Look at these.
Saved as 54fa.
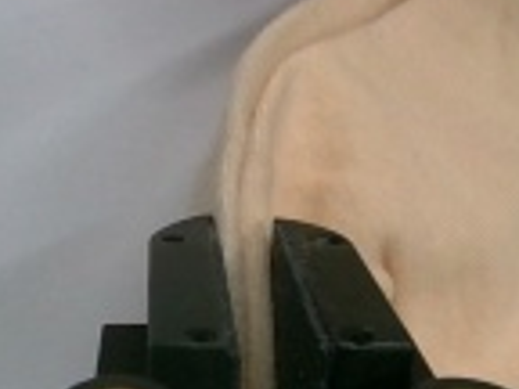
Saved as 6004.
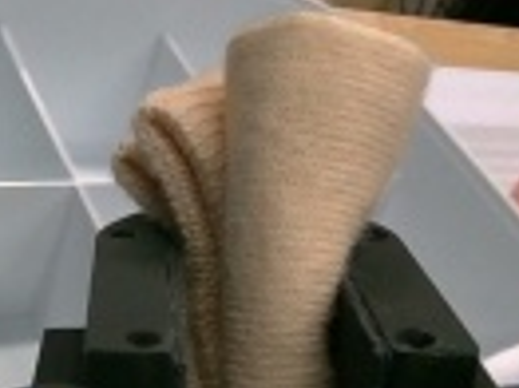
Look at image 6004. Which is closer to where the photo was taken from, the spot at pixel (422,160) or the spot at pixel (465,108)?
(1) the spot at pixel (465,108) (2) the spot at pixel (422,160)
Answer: 2
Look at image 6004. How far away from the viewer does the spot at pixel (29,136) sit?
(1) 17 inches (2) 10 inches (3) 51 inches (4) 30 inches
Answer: 2
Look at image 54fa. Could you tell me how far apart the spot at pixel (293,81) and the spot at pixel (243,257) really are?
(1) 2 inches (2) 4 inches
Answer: 1
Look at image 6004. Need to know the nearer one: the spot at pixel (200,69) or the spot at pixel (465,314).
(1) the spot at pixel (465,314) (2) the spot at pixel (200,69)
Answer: 1
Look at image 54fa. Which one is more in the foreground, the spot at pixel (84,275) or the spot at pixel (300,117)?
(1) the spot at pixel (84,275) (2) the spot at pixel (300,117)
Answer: 1
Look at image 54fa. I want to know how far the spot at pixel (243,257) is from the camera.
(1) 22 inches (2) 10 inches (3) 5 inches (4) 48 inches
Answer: 3
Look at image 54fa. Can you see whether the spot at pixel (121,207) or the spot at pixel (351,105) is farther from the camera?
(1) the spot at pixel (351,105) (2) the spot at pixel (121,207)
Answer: 1
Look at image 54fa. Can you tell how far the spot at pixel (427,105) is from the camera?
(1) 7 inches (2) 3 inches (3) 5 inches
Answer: 1
